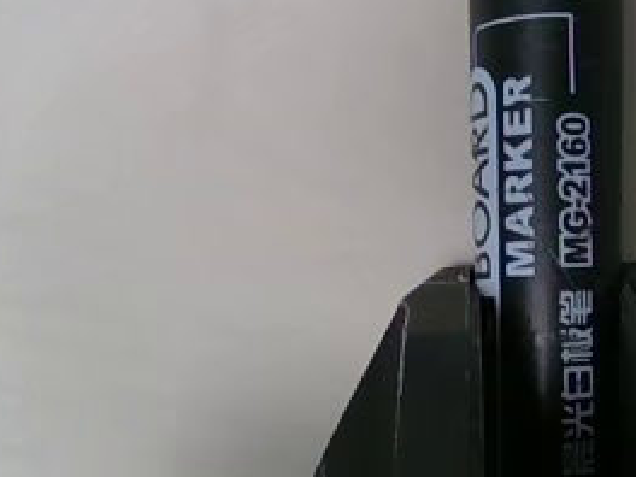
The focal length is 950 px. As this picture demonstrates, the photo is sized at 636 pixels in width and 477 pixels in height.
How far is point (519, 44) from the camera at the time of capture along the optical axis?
0.363ft

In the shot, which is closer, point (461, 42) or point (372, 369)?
point (372, 369)

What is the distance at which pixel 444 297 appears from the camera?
0.355 feet

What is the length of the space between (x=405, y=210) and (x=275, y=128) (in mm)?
21

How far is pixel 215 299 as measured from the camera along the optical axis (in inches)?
5.13

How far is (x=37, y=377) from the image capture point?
133 millimetres

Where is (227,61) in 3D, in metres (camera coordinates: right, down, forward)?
(-0.012, -0.024, 0.131)

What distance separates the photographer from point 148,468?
0.430ft

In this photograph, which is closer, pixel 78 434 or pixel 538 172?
pixel 538 172

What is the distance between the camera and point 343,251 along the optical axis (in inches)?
5.06

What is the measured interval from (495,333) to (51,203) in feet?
0.20

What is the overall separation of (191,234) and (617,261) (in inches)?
2.21

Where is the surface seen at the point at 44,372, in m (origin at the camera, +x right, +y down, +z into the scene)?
(-0.036, 0.018, 0.133)

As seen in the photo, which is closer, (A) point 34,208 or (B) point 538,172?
(B) point 538,172

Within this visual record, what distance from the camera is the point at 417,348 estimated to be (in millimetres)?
101

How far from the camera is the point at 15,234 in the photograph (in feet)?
0.44

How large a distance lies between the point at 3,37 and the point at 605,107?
0.08 m

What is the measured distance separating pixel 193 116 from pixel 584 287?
0.06m

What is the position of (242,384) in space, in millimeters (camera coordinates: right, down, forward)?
(-10, 19, 130)

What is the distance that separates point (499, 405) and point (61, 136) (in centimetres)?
6.8

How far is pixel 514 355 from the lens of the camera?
10.9 cm
